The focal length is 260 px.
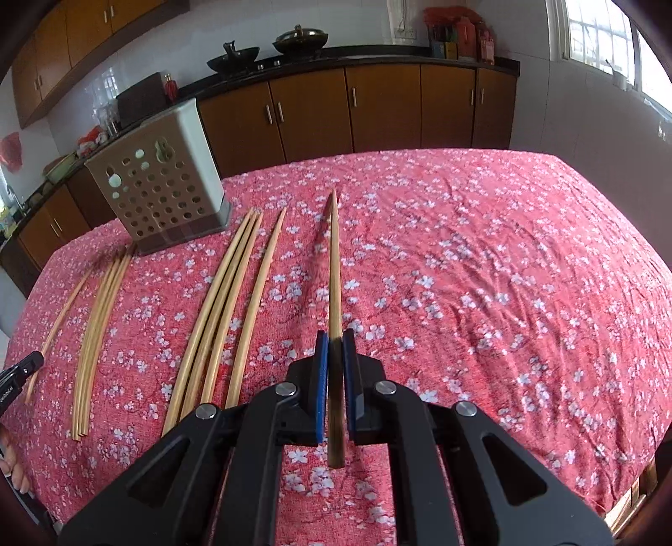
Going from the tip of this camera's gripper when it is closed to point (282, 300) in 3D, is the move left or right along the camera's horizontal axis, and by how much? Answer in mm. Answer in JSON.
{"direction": "left", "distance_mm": 41}

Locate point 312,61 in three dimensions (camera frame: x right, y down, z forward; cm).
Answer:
(-11.7, -106.8, 98.6)

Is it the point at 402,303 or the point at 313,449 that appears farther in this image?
the point at 402,303

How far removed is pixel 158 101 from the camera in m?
1.189

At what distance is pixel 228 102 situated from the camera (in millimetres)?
1003

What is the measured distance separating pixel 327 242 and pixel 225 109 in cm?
124.8

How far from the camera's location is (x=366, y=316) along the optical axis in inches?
6.81

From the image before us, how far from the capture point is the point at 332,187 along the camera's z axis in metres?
0.299

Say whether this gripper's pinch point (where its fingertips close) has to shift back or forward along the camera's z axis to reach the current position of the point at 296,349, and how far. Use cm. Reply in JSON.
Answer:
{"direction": "forward", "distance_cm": 3.4}

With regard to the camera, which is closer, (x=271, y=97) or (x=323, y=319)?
(x=323, y=319)

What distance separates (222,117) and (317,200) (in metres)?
1.183

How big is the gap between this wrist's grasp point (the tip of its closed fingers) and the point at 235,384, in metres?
0.073

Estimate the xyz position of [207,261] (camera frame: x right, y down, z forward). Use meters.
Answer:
(-0.126, -0.011, 0.233)

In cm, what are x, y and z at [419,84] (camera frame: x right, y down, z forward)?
(45.7, -101.9, 107.8)

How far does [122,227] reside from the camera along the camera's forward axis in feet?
1.076

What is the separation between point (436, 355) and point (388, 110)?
1411mm

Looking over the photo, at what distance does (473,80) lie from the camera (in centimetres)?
104.8

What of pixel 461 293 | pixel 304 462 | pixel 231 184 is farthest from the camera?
pixel 231 184

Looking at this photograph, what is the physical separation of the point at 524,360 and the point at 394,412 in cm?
13.1

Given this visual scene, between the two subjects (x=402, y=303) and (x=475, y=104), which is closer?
(x=402, y=303)

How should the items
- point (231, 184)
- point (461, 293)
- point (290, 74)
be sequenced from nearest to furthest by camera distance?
1. point (461, 293)
2. point (231, 184)
3. point (290, 74)

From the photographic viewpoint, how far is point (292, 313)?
0.182 m

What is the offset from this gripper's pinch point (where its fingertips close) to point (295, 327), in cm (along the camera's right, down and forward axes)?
(-2.9, 0.1, 4.5)

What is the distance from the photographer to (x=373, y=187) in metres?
0.292

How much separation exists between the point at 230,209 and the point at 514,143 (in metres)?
1.930

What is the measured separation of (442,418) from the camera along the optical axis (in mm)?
62

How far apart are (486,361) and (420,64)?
1.486 metres
